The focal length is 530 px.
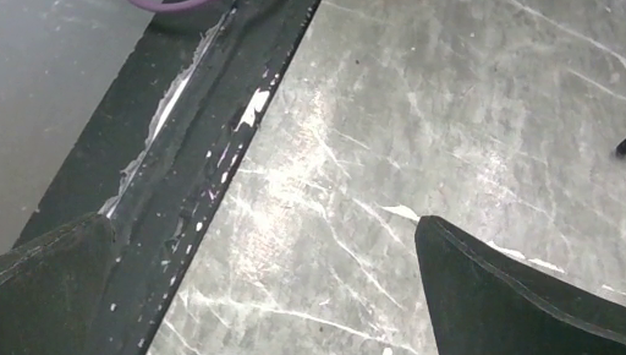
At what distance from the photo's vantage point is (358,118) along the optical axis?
0.37 metres

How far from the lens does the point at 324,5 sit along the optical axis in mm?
415

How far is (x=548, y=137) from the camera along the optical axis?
0.36 meters

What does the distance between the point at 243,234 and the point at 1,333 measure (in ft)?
0.83

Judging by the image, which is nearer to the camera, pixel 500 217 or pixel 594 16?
pixel 500 217

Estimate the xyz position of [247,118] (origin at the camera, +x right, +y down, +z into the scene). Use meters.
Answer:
(-0.047, -0.043, 0.379)

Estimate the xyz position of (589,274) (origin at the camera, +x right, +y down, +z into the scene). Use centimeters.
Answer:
(16.3, 5.7, 32.3)

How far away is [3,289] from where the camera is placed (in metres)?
0.09

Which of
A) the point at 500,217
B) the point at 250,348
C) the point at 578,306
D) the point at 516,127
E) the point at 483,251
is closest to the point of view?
the point at 578,306

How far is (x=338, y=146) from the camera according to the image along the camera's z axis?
0.37 metres

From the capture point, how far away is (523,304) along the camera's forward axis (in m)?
0.09

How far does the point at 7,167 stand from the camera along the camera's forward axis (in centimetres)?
37.2

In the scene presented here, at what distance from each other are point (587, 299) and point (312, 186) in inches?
10.60

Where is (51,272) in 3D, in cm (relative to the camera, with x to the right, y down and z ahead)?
(-5.7, 2.1, 11.2)

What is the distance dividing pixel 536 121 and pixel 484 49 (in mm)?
66

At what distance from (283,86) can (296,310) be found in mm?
161

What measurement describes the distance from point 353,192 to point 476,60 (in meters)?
0.13

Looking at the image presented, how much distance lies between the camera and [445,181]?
35.2cm

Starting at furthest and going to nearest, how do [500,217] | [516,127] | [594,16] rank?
[594,16]
[516,127]
[500,217]

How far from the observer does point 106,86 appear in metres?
0.39

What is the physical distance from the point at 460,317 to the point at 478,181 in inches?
9.71

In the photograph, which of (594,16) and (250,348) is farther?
(594,16)

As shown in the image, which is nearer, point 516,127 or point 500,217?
point 500,217
